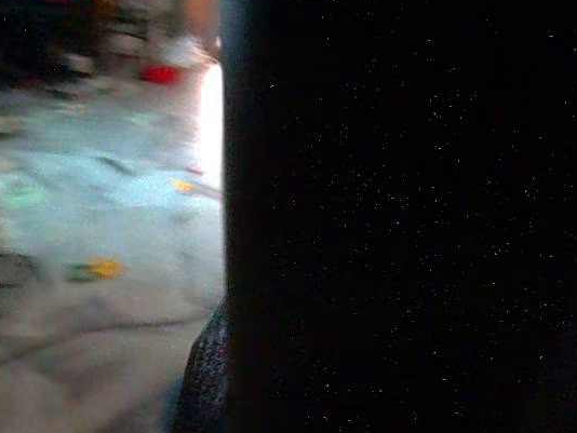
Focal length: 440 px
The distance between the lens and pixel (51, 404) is 88.5cm.
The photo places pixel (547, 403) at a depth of 5.7cm.
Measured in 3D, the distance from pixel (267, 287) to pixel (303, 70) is 2.7cm.
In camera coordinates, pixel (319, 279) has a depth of 5.6cm.
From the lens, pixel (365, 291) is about 5.6cm away.
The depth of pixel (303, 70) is 5.0cm.
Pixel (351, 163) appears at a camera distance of 5.1cm.
